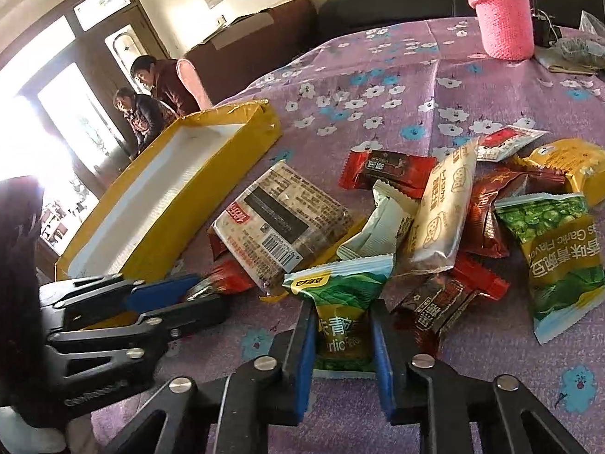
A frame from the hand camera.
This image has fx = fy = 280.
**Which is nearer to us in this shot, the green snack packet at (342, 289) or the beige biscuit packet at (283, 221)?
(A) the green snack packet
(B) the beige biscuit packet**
(A) the green snack packet

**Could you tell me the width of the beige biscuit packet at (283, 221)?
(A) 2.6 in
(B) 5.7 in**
(A) 2.6 in

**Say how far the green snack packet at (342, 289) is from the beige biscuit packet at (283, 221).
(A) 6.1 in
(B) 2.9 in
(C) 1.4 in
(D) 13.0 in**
(B) 2.9 in

